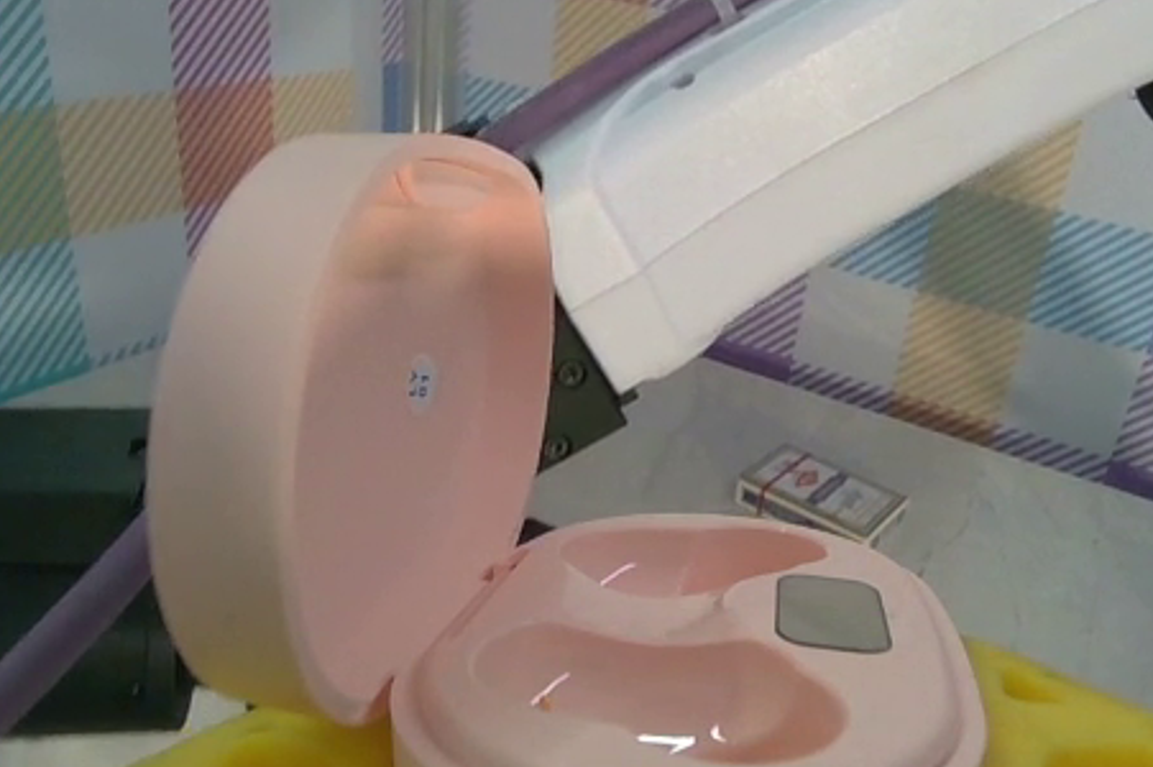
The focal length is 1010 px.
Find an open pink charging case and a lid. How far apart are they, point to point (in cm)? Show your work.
Open pink charging case: pixel (691, 696), depth ~ 6.4 cm
Lid: pixel (346, 402), depth ~ 6.8 cm
Difference in the image plane ~ 3.0 cm
Depth difference = 6.8 - 6.4 = 0.4 cm
Straight-line distance = sqrt(difference in the image plane**2 + depth difference**2) = sqrt(3.0**2 + 0.4**2) = 3.0 cm
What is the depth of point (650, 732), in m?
0.062
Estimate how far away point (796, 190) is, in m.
0.205
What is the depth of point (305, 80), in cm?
80.8
